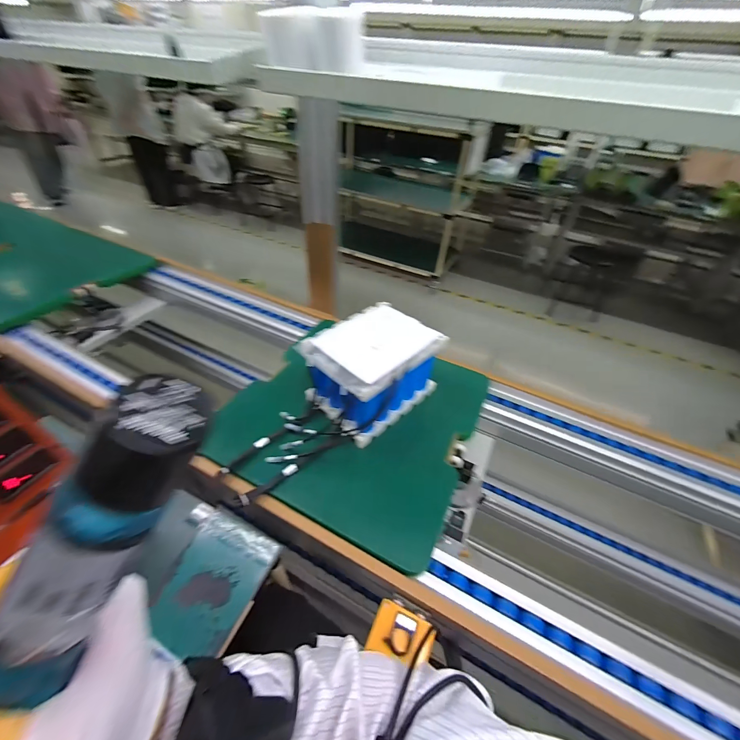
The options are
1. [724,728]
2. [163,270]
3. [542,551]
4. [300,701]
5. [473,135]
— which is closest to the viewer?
[300,701]

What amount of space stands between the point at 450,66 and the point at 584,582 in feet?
5.41

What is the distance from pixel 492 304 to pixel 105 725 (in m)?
2.89

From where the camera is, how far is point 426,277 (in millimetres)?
2744

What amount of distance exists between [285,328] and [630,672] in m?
1.01

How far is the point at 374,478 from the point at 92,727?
20.07 inches

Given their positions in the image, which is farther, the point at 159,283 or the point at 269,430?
the point at 159,283

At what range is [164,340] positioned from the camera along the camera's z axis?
4.333 feet

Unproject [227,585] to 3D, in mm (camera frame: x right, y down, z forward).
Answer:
(-217, 328, 501)

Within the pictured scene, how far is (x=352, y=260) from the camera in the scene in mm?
2834

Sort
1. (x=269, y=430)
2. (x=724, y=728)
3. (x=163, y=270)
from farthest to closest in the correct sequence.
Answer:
1. (x=163, y=270)
2. (x=269, y=430)
3. (x=724, y=728)

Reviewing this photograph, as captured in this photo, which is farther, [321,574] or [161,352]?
[161,352]

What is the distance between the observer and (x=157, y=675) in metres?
0.18

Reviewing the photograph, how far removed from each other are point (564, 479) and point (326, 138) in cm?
188.3

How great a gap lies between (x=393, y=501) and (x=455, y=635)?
0.21 meters

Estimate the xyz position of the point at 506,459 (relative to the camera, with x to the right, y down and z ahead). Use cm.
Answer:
(77.2, 50.9, 186.1)

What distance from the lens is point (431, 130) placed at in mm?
2173

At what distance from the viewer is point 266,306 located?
1.01 metres

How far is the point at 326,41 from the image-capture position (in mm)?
421

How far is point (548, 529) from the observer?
1.07 meters

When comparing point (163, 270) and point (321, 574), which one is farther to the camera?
point (163, 270)

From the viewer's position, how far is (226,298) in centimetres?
105.0

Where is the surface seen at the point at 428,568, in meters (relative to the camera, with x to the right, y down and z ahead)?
(0.092, 0.311, 0.516)
